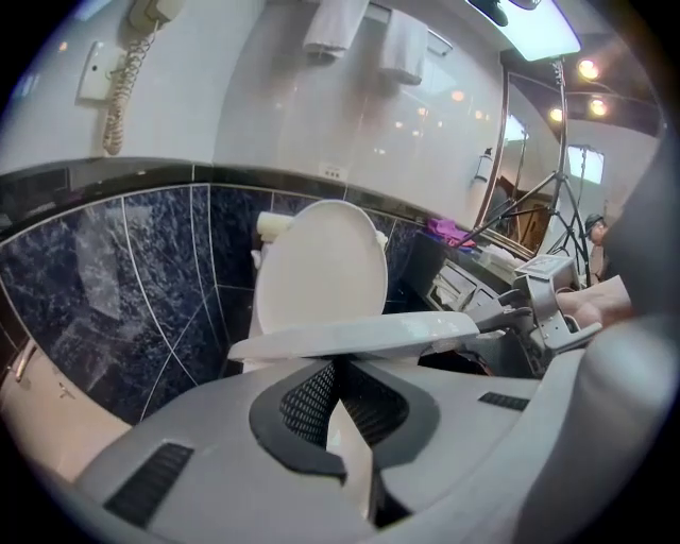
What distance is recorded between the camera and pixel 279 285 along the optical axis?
386 mm

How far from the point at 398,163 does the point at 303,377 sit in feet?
2.155

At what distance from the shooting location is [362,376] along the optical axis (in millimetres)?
78

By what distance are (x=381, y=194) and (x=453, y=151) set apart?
1.277 feet

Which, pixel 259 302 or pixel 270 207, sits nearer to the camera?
pixel 259 302

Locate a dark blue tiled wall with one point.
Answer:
(105,287)

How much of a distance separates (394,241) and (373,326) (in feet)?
2.045

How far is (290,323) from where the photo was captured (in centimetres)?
42.0

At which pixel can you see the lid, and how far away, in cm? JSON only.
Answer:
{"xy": [320, 266], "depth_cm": 40.3}

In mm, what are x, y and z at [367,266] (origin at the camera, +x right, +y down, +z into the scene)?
(80, -8, 427)

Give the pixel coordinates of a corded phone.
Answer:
[133, 65]

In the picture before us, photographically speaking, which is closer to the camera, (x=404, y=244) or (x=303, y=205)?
(x=303, y=205)

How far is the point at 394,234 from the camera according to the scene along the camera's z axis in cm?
63.1

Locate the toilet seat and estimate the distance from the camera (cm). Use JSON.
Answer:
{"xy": [360, 335], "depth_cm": 8.1}

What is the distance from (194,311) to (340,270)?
517mm

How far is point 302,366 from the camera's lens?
82mm

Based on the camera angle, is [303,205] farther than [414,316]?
Yes

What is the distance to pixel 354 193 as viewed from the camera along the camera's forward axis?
0.527m

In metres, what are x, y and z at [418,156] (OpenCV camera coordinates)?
(0.303, -0.422, 0.492)

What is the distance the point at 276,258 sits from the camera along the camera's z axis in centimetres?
36.5

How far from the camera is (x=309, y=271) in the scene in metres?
0.400
